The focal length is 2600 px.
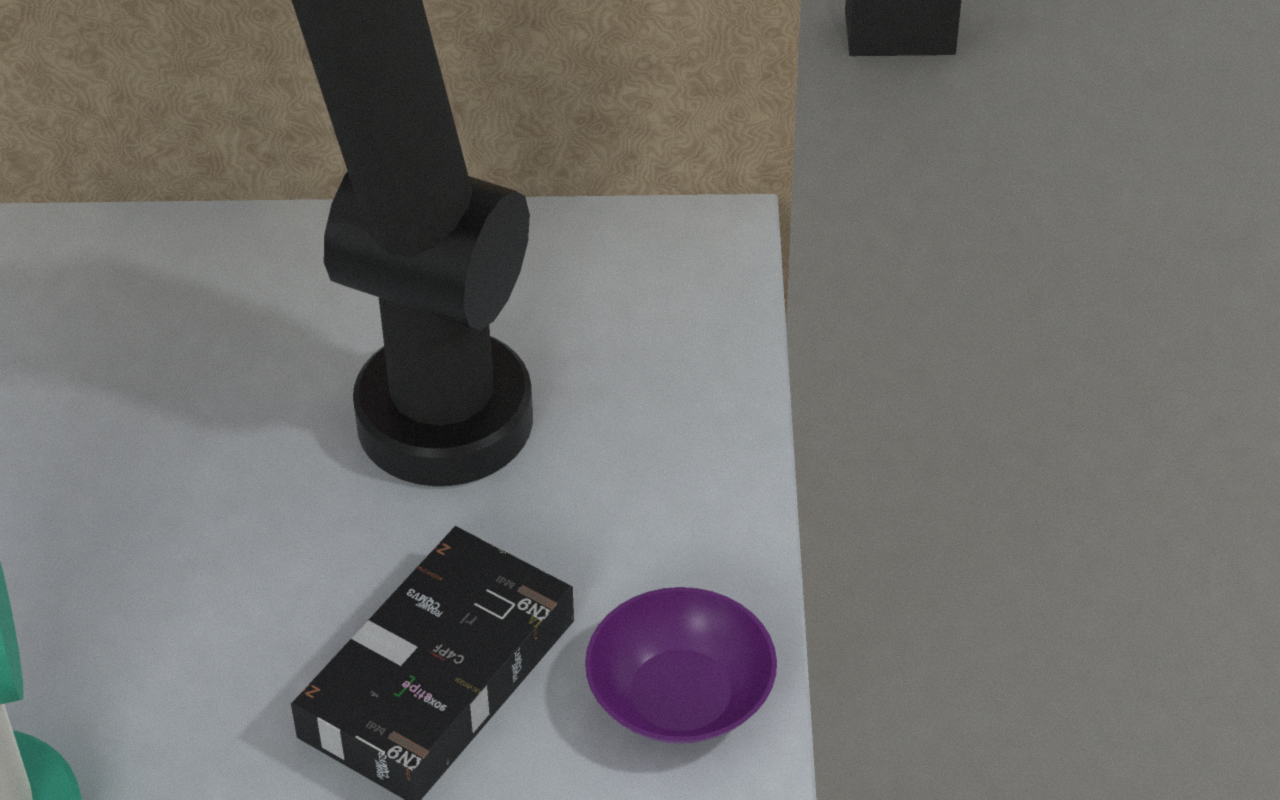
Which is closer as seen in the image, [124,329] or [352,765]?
[352,765]

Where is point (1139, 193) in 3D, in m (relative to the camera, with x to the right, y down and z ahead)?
(0.534, -0.221, 2.780)

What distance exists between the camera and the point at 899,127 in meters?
2.856

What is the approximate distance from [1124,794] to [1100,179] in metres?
0.793

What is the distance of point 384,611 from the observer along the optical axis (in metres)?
1.521

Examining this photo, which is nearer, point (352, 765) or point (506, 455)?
point (352, 765)

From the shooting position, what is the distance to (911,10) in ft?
9.470

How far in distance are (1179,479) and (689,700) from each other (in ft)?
3.643

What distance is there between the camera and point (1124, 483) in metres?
2.501

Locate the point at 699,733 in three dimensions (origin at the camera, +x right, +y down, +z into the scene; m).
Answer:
(0.034, 0.191, 1.492)

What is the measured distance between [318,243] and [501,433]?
24.9 centimetres

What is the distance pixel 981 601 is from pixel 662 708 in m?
0.946

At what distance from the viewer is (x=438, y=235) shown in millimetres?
1495

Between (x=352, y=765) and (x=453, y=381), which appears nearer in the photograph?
(x=352, y=765)

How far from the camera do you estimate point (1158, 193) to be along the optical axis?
109.42 inches

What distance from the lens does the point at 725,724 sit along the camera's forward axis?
4.894 feet

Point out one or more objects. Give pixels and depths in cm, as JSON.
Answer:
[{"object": "box", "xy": [433, 664], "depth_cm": 149.4}]

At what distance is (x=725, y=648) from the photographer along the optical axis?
60.30 inches
